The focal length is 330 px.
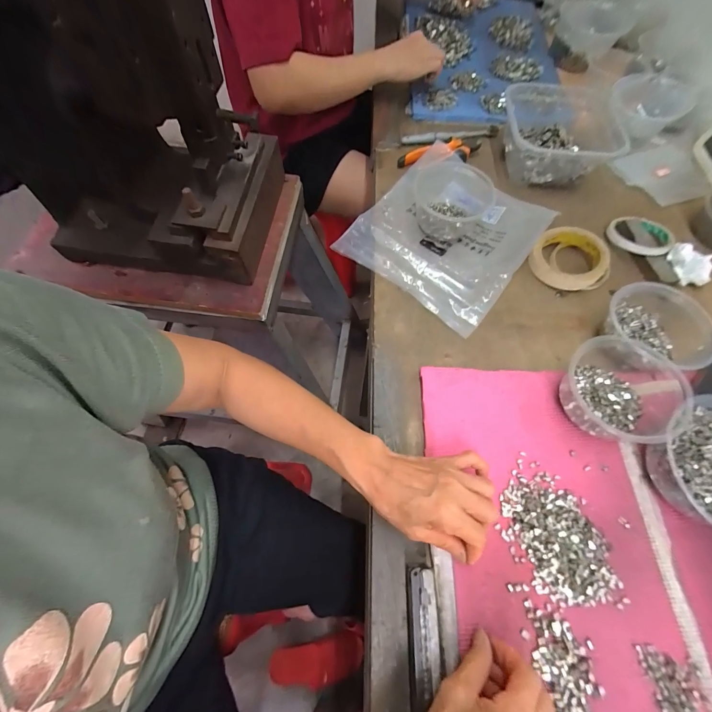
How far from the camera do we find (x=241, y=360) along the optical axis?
14.60 inches

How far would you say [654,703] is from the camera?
0.28m

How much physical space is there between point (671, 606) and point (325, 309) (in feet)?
2.96

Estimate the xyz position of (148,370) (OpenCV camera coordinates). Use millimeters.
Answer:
(-169, 12, 268)

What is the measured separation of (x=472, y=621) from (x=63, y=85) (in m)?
0.65

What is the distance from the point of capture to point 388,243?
1.606ft

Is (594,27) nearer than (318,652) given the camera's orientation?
Yes

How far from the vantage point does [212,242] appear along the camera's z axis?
1.422 feet

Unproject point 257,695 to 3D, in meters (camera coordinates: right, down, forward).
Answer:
(-0.239, 0.821, 0.795)

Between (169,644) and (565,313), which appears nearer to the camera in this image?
(169,644)

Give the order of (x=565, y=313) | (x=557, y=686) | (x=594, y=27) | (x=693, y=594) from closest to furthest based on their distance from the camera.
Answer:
(x=557, y=686) < (x=693, y=594) < (x=565, y=313) < (x=594, y=27)

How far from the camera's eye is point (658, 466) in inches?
13.22

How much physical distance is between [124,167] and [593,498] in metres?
0.69

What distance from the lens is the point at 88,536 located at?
0.694ft

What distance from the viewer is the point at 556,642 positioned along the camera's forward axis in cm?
29.5

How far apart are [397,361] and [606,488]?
0.26 metres

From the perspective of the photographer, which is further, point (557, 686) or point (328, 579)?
point (328, 579)

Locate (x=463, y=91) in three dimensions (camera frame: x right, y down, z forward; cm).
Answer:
(20.9, -51.5, 64.0)

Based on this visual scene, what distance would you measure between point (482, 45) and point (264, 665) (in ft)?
4.99

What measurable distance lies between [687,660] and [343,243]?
574mm

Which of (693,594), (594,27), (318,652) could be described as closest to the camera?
(693,594)

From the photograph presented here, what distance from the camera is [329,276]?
0.84m

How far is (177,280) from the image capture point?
49.8cm
